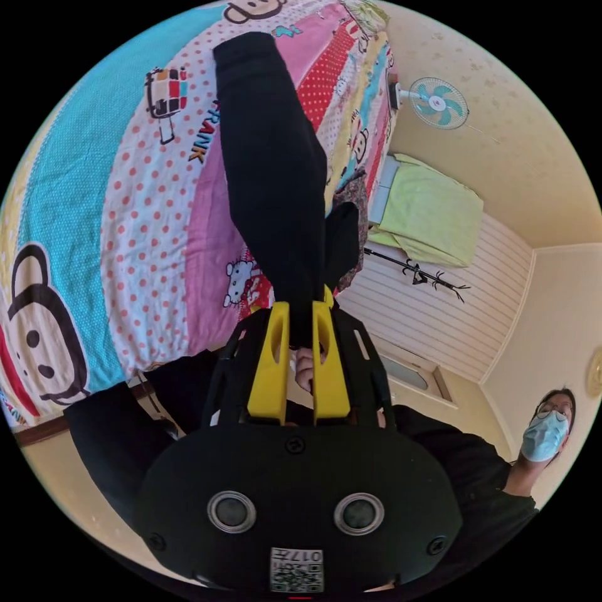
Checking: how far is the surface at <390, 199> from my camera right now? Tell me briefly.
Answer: From the viewpoint of this photo, the surface at <390, 199> is 166.0 cm away.
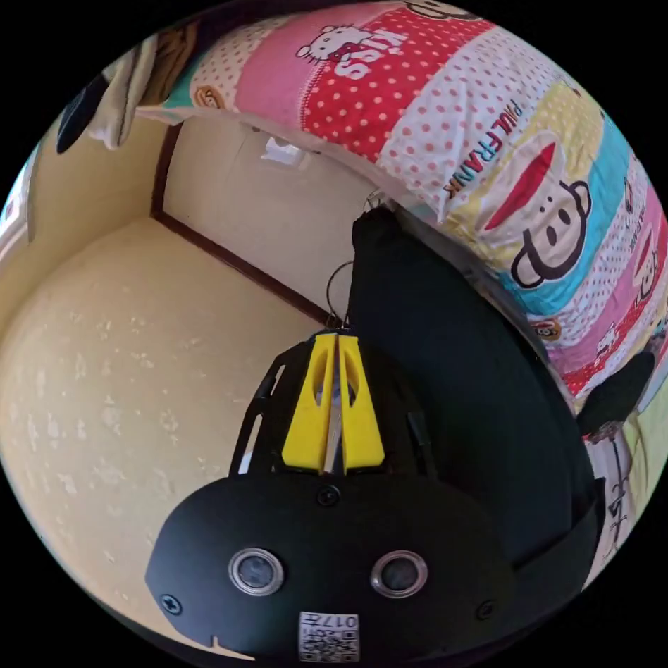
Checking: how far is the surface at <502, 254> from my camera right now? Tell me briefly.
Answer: From the viewpoint of this photo, the surface at <502, 254> is 14.8 cm away.
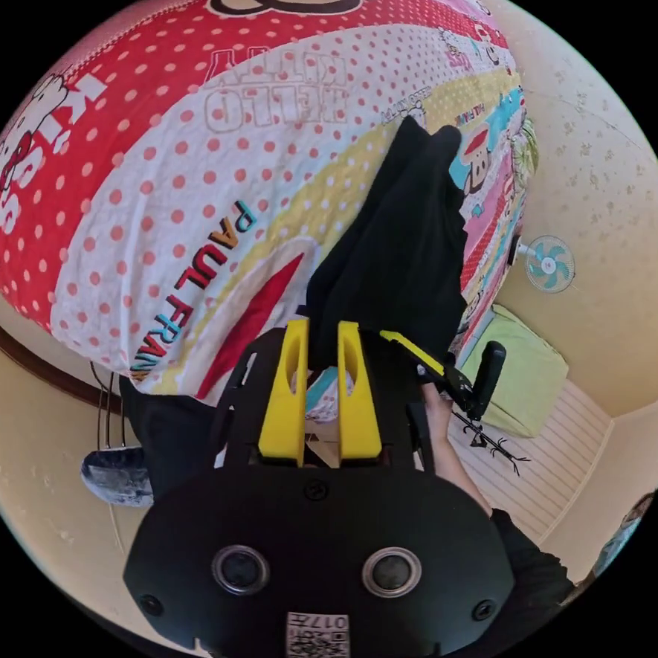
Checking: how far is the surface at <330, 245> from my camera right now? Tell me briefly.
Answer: From the viewpoint of this photo, the surface at <330, 245> is 21.0 cm away.
